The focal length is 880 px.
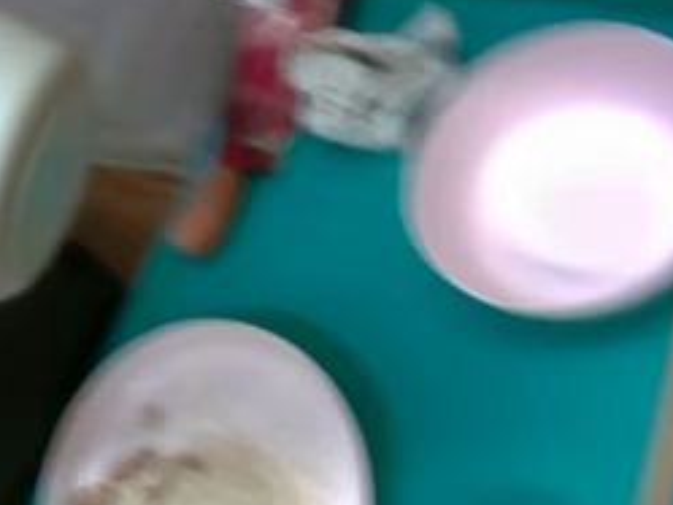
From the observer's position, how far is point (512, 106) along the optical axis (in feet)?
1.317

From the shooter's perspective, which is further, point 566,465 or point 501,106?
point 501,106

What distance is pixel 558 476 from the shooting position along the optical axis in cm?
36.9

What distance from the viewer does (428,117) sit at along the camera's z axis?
17.58 inches

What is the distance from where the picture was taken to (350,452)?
15.19 inches

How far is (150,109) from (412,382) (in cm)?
19.9

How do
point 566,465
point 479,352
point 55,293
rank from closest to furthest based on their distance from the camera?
point 566,465 → point 479,352 → point 55,293

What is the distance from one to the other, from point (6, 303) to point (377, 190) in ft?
0.822

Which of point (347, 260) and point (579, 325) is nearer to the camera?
point (579, 325)

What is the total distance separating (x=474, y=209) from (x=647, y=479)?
0.423 ft

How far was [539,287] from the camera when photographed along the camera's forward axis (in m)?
0.382

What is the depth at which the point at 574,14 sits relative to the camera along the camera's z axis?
1.455ft

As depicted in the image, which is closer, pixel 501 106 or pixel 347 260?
pixel 501 106

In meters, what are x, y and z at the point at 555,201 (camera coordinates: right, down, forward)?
(0.089, -0.020, 0.401)

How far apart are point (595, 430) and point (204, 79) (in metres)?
0.278

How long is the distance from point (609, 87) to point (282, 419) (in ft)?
0.646

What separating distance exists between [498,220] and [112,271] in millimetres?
227

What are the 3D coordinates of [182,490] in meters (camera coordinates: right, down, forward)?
(-0.076, 0.118, 0.424)

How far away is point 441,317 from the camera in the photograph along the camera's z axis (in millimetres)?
414

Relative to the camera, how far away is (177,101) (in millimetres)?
486

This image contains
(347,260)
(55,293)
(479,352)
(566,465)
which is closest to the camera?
(566,465)

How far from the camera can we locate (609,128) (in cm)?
39.4

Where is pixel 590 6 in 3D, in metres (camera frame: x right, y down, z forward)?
(0.111, -0.110, 0.442)
